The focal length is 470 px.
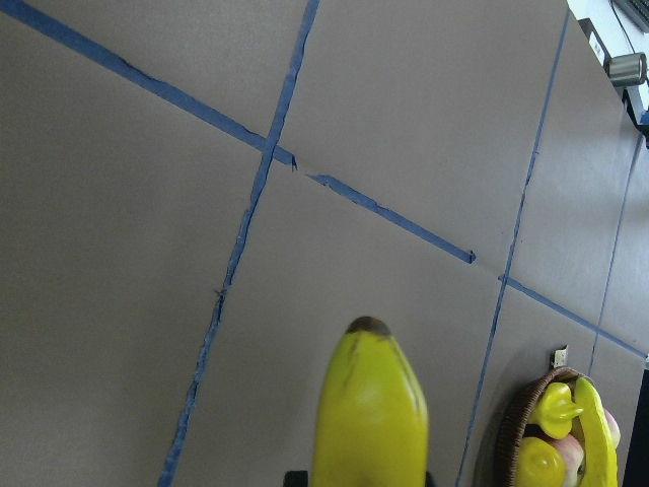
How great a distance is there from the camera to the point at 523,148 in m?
0.606

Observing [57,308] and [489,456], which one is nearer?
[57,308]

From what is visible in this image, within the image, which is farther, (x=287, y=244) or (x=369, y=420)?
(x=287, y=244)

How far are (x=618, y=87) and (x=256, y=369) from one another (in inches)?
35.01

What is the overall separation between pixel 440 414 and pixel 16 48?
0.505 meters

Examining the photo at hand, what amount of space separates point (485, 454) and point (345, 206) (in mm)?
417

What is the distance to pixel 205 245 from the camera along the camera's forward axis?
316 mm

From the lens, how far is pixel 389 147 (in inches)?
16.99

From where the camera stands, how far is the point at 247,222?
33.6cm

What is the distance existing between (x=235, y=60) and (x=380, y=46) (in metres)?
0.151

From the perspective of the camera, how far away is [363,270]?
424mm

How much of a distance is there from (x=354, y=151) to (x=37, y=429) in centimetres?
29.5

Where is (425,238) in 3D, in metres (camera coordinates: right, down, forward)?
(0.103, -0.008, 0.483)

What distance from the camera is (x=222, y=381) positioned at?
33.5cm

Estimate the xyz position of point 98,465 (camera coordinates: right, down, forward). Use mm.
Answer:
(-136, 131, 282)

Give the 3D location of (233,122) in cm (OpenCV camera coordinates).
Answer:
(-6.2, -8.4, 32.1)

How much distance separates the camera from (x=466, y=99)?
0.508 metres

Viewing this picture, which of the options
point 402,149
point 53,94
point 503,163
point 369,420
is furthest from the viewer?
point 503,163

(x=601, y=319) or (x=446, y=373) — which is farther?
(x=601, y=319)

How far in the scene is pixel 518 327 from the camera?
646 mm

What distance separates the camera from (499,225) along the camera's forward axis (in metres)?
0.583

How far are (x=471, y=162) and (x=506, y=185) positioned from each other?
0.285ft

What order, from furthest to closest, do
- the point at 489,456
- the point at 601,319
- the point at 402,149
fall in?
the point at 601,319 → the point at 489,456 → the point at 402,149
